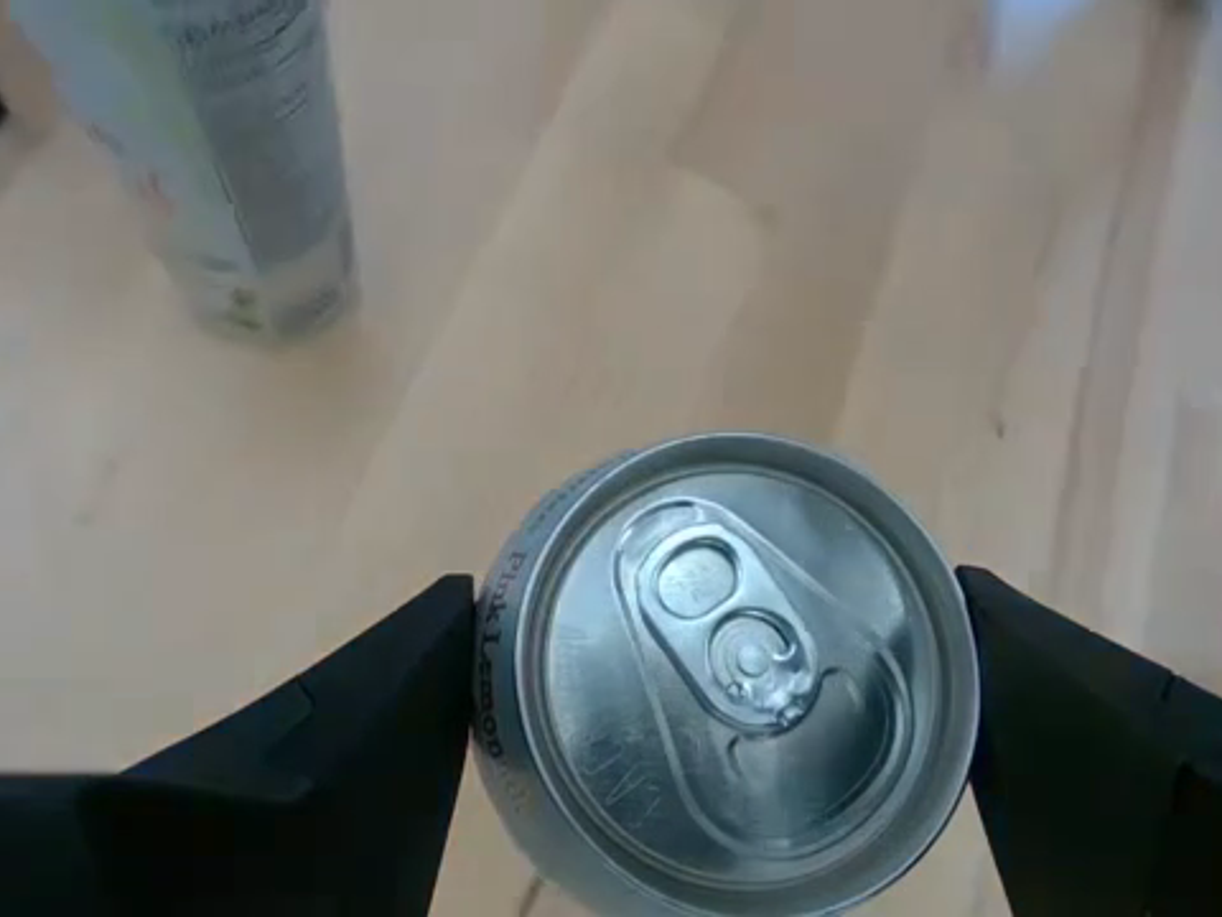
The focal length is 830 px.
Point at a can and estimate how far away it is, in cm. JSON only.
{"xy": [729, 678], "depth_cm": 9.4}
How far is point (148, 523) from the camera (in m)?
0.245
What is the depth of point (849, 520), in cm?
10.0
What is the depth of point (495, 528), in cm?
26.7
